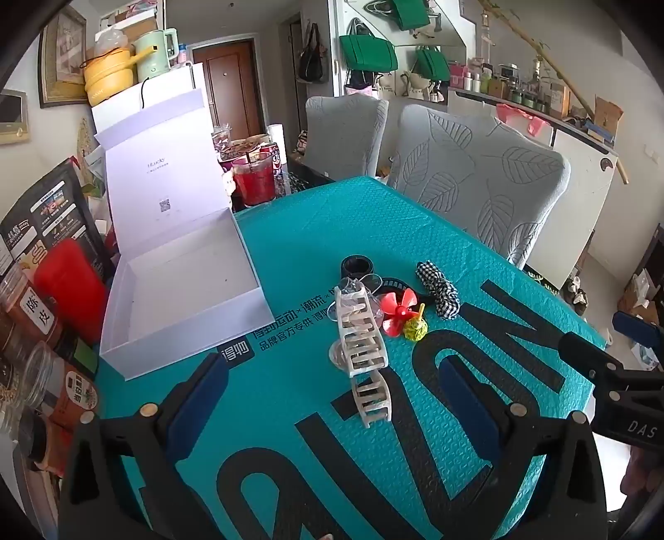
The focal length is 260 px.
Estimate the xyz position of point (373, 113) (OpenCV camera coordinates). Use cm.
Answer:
(13.7, -53.2, 67.7)

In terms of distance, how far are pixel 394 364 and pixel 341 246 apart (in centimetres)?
20.4

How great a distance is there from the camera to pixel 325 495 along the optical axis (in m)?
0.15

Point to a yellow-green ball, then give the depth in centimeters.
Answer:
[416,329], 24.3 centimeters

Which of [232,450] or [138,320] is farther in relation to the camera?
[138,320]

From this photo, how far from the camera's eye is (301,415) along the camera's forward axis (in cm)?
21.1

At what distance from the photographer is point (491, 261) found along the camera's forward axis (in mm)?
331

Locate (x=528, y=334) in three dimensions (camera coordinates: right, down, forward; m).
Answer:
(0.244, 0.066, 0.239)

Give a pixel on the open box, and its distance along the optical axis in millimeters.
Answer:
(179,291), 333 millimeters

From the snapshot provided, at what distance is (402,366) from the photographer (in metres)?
0.24

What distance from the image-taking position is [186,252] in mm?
396

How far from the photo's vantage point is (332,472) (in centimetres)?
17.0

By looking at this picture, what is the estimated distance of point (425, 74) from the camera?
1.63 metres

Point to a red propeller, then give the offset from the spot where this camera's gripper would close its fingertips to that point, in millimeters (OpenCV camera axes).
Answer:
(396,310), offset (70, -4, 130)

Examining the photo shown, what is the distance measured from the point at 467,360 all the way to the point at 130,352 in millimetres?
370

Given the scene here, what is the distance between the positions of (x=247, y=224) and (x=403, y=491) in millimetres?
461

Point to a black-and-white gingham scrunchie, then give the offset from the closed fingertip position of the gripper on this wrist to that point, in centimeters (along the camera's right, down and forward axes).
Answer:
(440, 291), offset (12.8, -2.3, 14.8)

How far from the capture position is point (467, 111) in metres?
1.18

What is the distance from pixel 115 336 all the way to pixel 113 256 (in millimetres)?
233

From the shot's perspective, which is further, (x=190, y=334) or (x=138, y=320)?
(x=138, y=320)

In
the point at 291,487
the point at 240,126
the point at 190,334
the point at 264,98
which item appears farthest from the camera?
the point at 240,126
